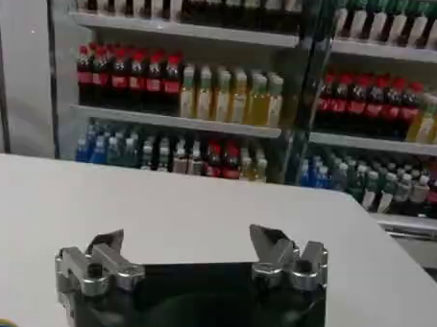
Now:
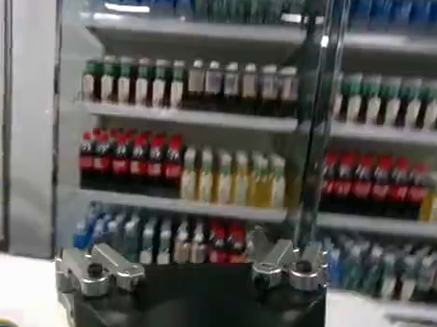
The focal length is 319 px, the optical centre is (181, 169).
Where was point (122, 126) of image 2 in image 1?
[119, 40]
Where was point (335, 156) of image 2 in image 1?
[333, 75]
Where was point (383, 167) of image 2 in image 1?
[380, 86]
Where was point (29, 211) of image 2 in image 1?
[28, 134]
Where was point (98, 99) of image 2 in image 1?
[93, 9]
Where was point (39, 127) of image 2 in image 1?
[31, 42]
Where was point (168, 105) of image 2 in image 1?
[167, 16]
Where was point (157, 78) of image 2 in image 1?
out of view
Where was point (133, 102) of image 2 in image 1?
[130, 13]
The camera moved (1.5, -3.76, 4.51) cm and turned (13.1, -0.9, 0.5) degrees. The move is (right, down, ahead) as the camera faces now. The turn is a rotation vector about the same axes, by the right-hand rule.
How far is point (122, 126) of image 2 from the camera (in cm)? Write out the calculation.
Match in image 1: (119, 40)
Lens distortion: small
With the camera's turn undone = (119, 40) rotated by (-13.1, 0.9, -0.5) degrees = (127, 120)
Disparity in y = 120 - 126 = -6 px, too small to triangulate
Depth by eye ≈ 161.7 cm
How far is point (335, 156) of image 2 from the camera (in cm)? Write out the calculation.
Match in image 1: (333, 75)
Lens distortion: small
With the camera's turn undone = (333, 75) rotated by (-13.1, 0.9, -0.5) degrees = (333, 149)
Disparity in y = 149 - 156 = -7 px, too small to triangulate
Depth by eye ≈ 129.3 cm
